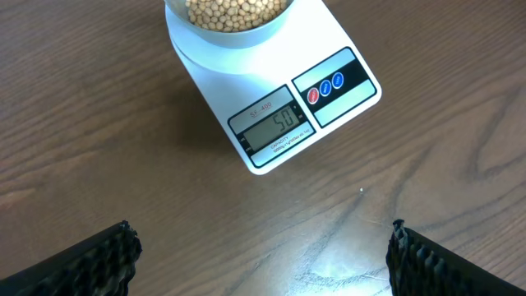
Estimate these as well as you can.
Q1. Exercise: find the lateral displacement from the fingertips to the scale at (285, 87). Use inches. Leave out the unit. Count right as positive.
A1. 0.8

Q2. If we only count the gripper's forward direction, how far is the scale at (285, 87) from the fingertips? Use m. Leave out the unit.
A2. 0.185

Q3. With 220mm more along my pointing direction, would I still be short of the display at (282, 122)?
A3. No

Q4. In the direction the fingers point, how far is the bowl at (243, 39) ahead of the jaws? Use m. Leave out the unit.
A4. 0.161

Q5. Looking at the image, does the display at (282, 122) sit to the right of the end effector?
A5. Yes

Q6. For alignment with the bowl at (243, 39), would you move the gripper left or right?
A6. left

